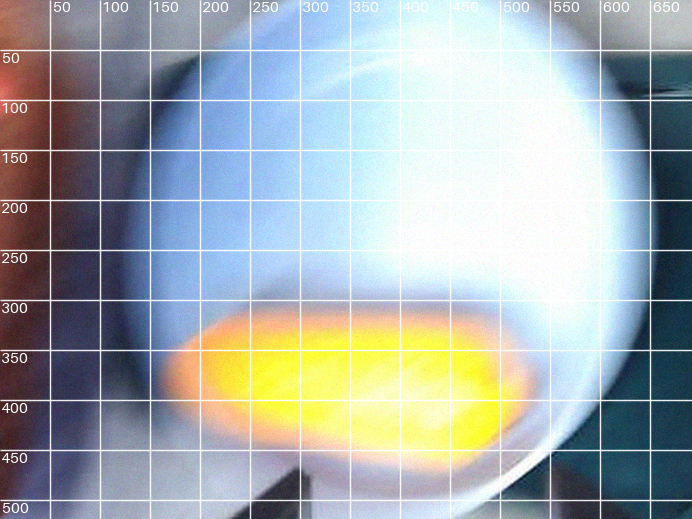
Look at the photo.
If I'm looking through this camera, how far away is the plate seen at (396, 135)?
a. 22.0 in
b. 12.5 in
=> b
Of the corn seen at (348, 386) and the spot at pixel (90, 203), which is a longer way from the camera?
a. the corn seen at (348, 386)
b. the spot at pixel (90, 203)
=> b
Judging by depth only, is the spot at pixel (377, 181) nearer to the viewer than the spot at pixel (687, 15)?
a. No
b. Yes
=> a
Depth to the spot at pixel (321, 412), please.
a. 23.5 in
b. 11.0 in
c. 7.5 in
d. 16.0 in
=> b
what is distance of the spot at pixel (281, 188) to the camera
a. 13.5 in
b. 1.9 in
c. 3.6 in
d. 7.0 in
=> a
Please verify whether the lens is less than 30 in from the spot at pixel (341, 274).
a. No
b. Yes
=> b
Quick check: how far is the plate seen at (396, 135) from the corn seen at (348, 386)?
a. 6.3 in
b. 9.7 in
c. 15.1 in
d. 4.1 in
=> d
